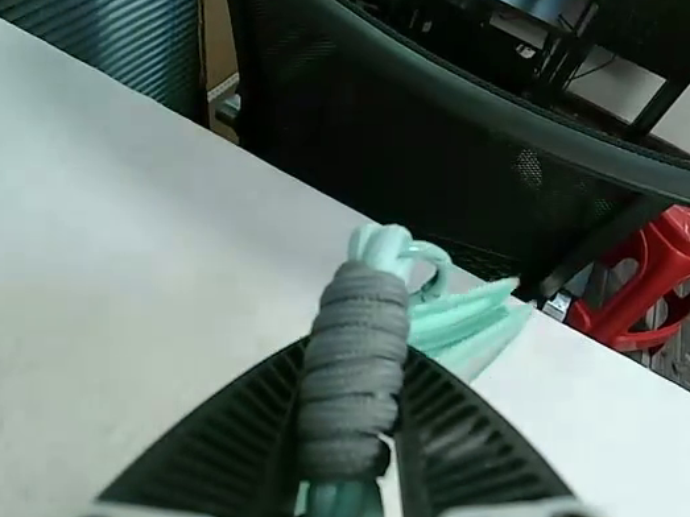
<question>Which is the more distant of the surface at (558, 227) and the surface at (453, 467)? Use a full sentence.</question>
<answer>Comparing the surface at (453, 467) and the surface at (558, 227), the more distant object is the surface at (558, 227).</answer>
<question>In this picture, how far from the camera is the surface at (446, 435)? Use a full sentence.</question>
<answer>Relative to the camera, the surface at (446, 435) sits at a depth of 9.9 cm.</answer>
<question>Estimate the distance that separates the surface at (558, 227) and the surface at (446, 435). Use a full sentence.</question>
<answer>Measured in 3D, the distance from the surface at (558, 227) to the surface at (446, 435) is 53.5 cm.</answer>
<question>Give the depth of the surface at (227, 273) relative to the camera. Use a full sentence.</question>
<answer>From the lens, the surface at (227, 273) is about 46.6 cm away.</answer>
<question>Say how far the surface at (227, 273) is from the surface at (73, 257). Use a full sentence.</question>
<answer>The surface at (73, 257) lies at a distance from the surface at (227, 273) of about 10.8 cm.</answer>
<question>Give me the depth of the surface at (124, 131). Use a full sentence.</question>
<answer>The camera depth at the surface at (124, 131) is 50.8 cm.</answer>
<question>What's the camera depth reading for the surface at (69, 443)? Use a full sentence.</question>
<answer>Judging by eye, the surface at (69, 443) is 37.7 cm from the camera.</answer>
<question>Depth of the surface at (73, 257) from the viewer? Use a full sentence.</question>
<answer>Looking through the camera, the surface at (73, 257) is about 44.4 cm away.</answer>
